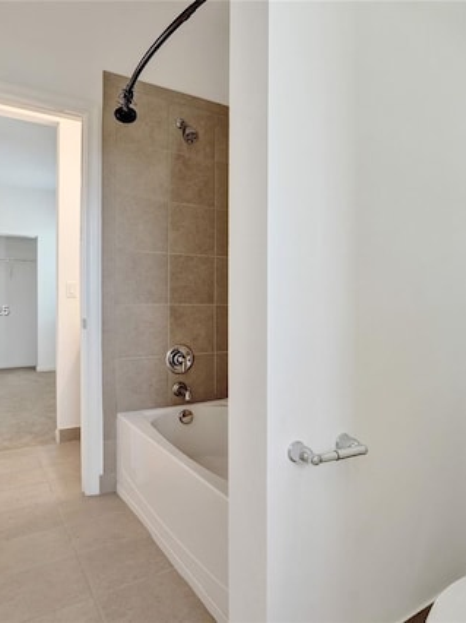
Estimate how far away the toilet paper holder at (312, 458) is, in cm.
97.0
